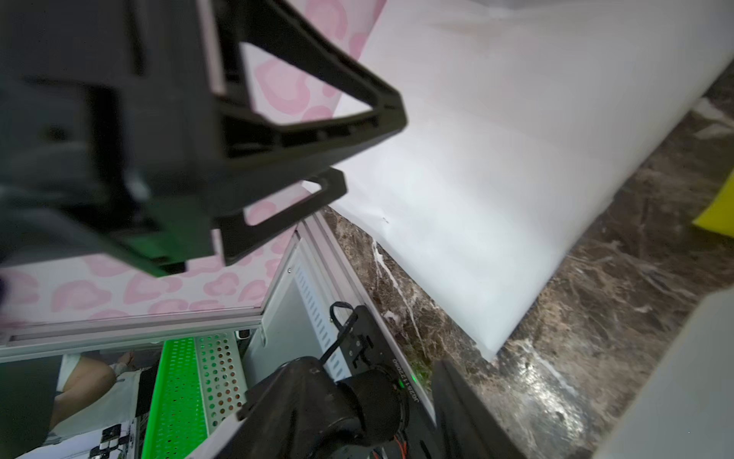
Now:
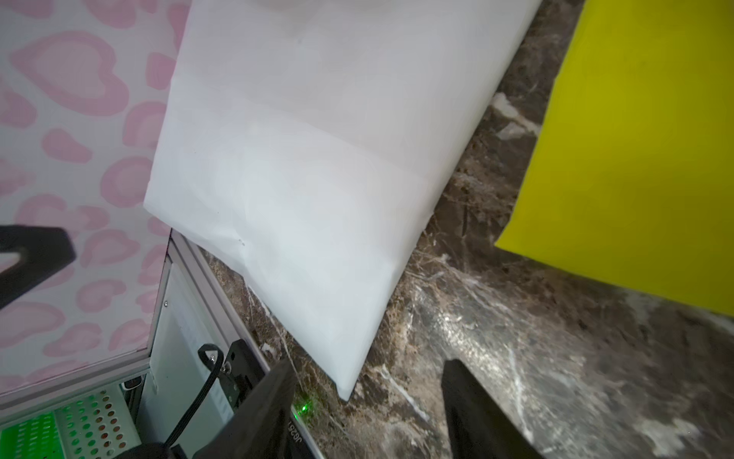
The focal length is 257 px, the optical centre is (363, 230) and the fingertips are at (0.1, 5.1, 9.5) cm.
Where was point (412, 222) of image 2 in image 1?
[589, 209]
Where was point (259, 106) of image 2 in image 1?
[436, 107]
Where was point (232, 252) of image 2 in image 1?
[376, 227]
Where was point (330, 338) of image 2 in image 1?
[481, 307]
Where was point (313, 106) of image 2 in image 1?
[494, 108]
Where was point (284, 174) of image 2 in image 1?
[454, 162]
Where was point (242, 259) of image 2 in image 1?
[384, 235]
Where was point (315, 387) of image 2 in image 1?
[440, 354]
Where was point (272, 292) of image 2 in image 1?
[418, 263]
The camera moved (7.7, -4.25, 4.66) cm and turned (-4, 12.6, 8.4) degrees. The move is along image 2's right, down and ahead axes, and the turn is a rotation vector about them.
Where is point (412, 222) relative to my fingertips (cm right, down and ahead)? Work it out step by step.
In image 1: (589, 209)
Lens distortion: small
Without the rotation = (589, 209) rotated by (4, -12.6, -8.4) degrees = (500, 170)
Disparity in x = 500 - 412 = 88 px
Pixels from centre = 500 - 363 = 137 px
Depth = (focal length × move right - pixels from centre × move ahead) / disparity = (257 × 7.7 - 137 × 4.66) / 88 = (1978.9 - 638.42) / 88 = 1340.48 / 88 = 15.2 cm
Right of the camera = (x - centre x) × depth / focal length = (412 - 363) × 15.2 / 257 = 2.9 cm
Down from the camera = (y - centre y) × depth / focal length = (222 - 230) × 15.2 / 257 = -0.5 cm
From the fingertips = (right, down, depth) - fingertips = (2.9, -0.5, 15.2) - (0.1, 5.1, 9.5) = (2.8, -5.6, 5.7) cm
If I closed now, would that point be between the fingertips? no
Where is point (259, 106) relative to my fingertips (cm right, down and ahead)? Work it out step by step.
In image 1: (436, 107)
Lens distortion: small
Without the rotation = (436, 107) rotated by (4, -12.6, -8.4) degrees = (359, 83)
Disparity in x = 359 - 259 = 100 px
Pixels from centre = 359 - 363 = -4 px
Depth = (focal length × move right - pixels from centre × move ahead) / disparity = (257 × 7.7 - (-4) × 4.66) / 100 = (1978.9 - (-18.64)) / 100 = 1997.54 / 100 = 20.0 cm
Right of the camera ≈ -8.1 cm
Down from the camera ≈ -9.0 cm
From the fingertips = (right, down, depth) - fingertips = (-8.1, -9.0, 20.0) - (0.1, 5.1, 9.5) = (-8.2, -14.1, 10.5) cm
If I closed now, would that point be between the fingertips? no
